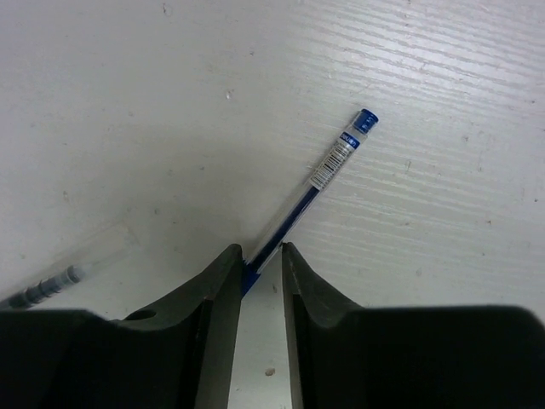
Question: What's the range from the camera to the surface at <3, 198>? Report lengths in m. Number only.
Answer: 0.154

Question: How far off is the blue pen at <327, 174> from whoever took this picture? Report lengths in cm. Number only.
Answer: 14.4

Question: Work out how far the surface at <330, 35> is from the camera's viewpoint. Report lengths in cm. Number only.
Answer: 13.2

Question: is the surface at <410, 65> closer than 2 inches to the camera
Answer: no

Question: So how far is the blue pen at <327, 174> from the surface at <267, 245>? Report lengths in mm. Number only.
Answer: 42

